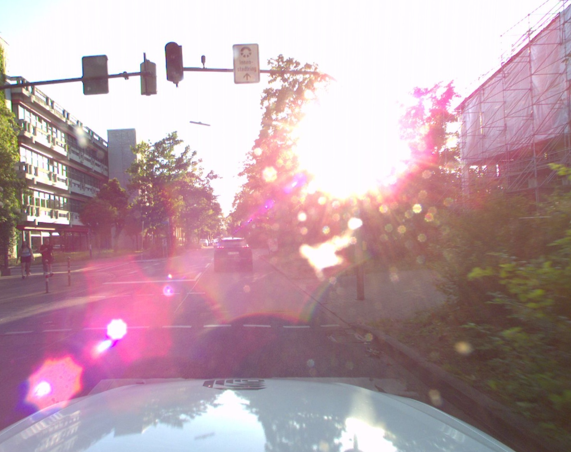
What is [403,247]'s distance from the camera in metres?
16.3

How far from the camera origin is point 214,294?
10.1 metres

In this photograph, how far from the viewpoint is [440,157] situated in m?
58.9

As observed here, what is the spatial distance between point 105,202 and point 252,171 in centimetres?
2006

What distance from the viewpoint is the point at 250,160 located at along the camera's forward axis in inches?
1985

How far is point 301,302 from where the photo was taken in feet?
29.6

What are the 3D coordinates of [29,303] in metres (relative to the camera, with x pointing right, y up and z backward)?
(-6.74, -2.02, -8.92)

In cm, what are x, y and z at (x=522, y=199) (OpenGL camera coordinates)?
(299, 34, -540)

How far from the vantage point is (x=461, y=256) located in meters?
5.32

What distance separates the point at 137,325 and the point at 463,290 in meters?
5.13

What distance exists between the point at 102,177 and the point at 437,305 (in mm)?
62242

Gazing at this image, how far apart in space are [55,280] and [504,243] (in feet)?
50.2

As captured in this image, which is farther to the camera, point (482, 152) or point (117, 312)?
point (482, 152)

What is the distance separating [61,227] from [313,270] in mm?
39645

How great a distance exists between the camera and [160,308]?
8058mm

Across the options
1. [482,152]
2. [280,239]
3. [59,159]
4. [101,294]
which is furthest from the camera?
[59,159]

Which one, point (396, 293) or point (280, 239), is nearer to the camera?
point (396, 293)

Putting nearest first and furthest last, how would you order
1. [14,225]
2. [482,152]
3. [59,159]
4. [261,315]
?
1. [261,315]
2. [14,225]
3. [482,152]
4. [59,159]

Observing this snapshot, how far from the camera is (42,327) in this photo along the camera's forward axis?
252 inches

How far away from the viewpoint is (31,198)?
17180 millimetres

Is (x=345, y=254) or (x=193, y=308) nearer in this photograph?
(x=193, y=308)

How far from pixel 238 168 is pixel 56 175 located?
74.0 feet

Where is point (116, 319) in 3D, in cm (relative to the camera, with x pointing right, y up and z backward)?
(-333, -181, -691)
